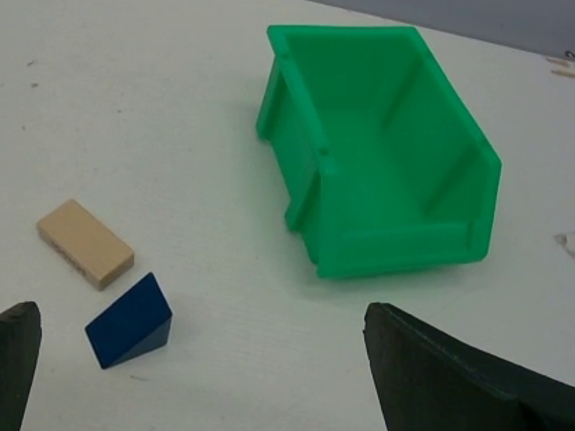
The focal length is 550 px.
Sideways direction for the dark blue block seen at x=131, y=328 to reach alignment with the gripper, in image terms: right.
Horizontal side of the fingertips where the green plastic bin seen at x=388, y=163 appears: right
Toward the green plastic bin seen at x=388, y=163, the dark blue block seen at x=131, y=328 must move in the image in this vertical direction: up.
